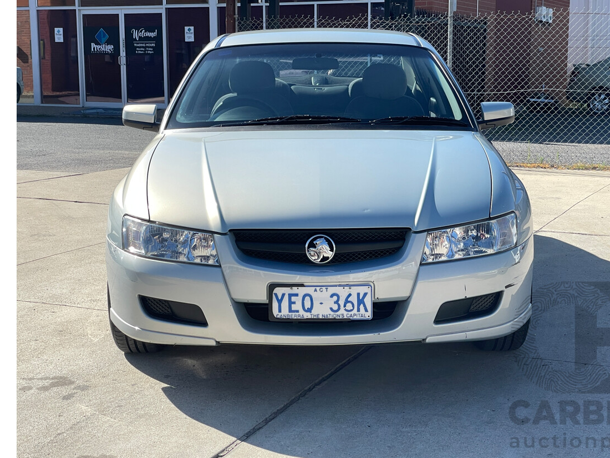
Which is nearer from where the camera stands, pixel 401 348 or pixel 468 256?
pixel 468 256

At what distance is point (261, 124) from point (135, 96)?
15450mm

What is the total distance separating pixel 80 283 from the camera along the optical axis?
4.55 metres

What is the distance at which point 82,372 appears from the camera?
329 cm

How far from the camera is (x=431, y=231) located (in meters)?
2.75

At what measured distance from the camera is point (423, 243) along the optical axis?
2.73 meters

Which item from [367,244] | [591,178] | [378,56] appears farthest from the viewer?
[591,178]

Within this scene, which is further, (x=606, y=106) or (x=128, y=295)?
(x=606, y=106)

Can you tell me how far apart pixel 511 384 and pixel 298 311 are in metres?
1.08

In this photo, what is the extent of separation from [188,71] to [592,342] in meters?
2.71

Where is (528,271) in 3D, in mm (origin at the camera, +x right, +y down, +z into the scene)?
(937, 179, 3014)

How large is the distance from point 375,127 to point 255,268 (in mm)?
1328

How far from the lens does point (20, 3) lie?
63.2 ft

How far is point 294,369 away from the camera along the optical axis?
3281mm

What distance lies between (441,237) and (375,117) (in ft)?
4.18

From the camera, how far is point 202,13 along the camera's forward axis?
17813mm

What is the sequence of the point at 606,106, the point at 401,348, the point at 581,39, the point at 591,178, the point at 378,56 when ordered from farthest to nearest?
the point at 581,39, the point at 606,106, the point at 591,178, the point at 378,56, the point at 401,348

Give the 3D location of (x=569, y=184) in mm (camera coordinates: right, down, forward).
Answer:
(3010, -505, 8191)

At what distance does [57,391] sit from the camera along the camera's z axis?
10.2 ft

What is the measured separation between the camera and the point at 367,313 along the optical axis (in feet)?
8.90

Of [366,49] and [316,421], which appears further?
[366,49]

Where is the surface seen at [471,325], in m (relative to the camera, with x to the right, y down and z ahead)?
(0.65, 0.38, 2.84)

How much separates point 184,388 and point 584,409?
1.66 metres
